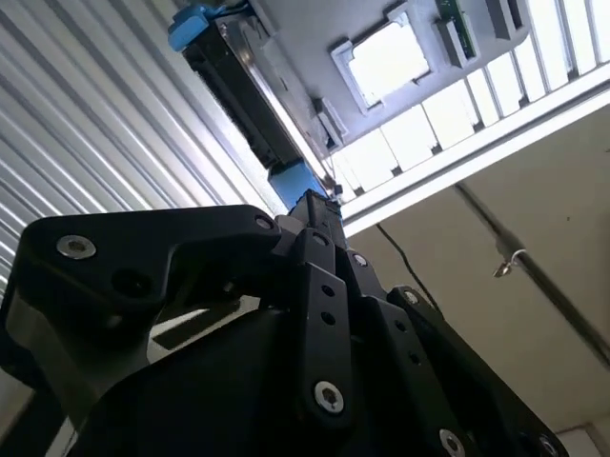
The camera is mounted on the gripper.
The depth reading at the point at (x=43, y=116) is 0.316 meters.
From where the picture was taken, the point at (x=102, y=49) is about 0.289 meters away.
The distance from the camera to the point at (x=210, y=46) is 0.152 meters.
